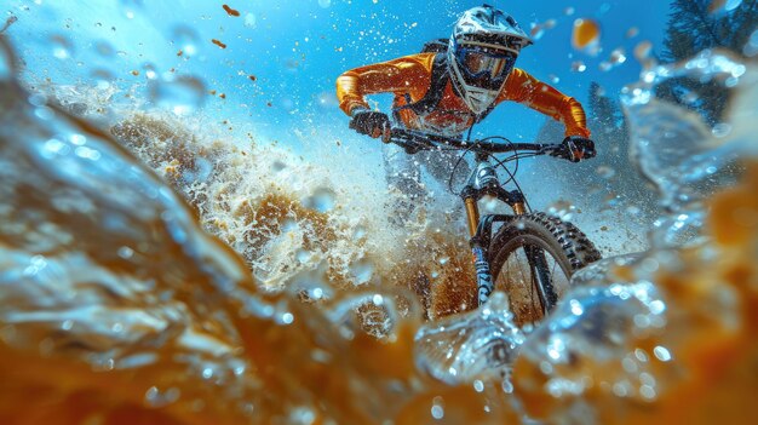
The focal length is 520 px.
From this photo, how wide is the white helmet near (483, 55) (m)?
0.24
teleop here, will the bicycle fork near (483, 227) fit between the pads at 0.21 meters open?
Yes.
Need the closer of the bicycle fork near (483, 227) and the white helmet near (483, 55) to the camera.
bicycle fork
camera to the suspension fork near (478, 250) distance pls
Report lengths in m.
1.39
